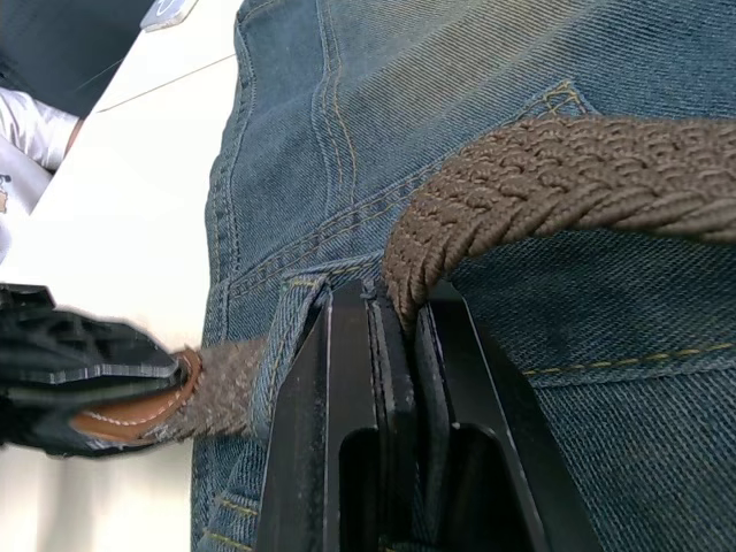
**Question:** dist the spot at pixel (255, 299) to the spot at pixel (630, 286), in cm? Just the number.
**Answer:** 12.3

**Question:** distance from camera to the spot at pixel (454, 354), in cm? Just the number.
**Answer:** 6.5

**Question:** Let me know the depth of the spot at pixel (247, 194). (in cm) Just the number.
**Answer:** 21.3

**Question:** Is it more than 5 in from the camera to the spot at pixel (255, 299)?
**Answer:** Yes.

